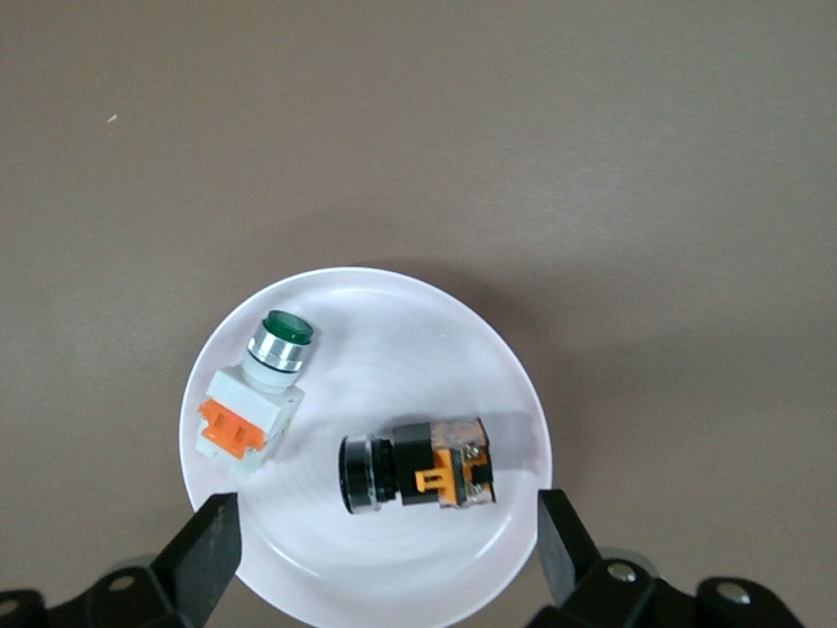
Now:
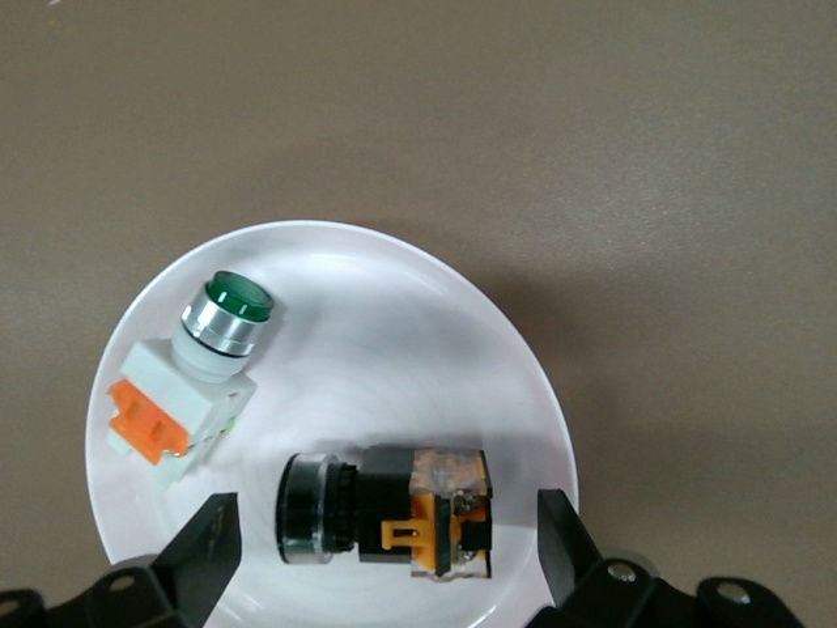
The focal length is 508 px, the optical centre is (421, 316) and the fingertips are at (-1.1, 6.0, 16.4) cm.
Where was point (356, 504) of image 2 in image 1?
[395, 464]
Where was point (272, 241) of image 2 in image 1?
[305, 284]
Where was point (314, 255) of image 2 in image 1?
[337, 291]
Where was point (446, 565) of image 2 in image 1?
[463, 497]
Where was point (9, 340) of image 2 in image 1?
[100, 382]
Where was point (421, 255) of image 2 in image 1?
[418, 283]
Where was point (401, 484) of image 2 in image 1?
[425, 446]
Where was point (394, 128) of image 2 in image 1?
[386, 191]
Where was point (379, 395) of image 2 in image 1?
[399, 388]
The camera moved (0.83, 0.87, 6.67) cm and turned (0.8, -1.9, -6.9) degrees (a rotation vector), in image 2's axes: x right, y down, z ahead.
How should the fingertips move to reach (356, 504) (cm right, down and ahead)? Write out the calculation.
Same point in image 1: (395, 464)
Lens distortion: small
With the camera's turn undone = (395, 464) rotated by (-0.8, 1.9, 6.9) degrees = (394, 468)
Parallax in x = 394 - 356 = 38 px
Pixels from centre = 394 - 421 = -27 px
Depth = (focal length * move right - pixels from centre * move ahead) / parallax = (508 * 0.83 - (-27) * 6.67) / 38 = (421.64 - (-180.09)) / 38 = 601.73 / 38 = 15.8 cm
Right of the camera = (x - centre x) * depth / focal length = (356 - 421) * 15.8 / 508 = -2.0 cm
Down from the camera = (y - centre y) * depth / focal length = (504 - 316) * 15.8 / 508 = 5.8 cm
Offset = (right, down, depth) - fingertips = (-2.0, 5.8, 15.8) - (-1.1, 6.0, 16.4) = (-0.9, -0.2, -0.6) cm
Between the fingers? yes
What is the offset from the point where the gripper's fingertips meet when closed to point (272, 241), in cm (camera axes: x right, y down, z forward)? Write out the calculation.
Same point in image 1: (305, 284)
Lens distortion: small
With the camera's turn undone = (305, 284) rotated by (-0.8, 1.9, 6.9) degrees = (327, 279)
Parallax in x = 327 - 272 = 55 px
Pixels from centre = 327 - 421 = -94 px
Depth = (focal length * move right - pixels from centre * move ahead) / parallax = (508 * 0.83 - (-94) * 6.67) / 55 = (421.64 - (-626.98)) / 55 = 1048.62 / 55 = 19.1 cm
Right of the camera = (x - centre x) * depth / focal length = (272 - 421) * 19.1 / 508 = -5.6 cm
Down from the camera = (y - centre y) * depth / focal length = (241 - 316) * 19.1 / 508 = -2.8 cm
Offset = (right, down, depth) - fingertips = (-5.6, -2.8, 19.1) - (-1.1, 6.0, 16.4) = (-4.5, -8.8, 2.7) cm
Between the fingers? no
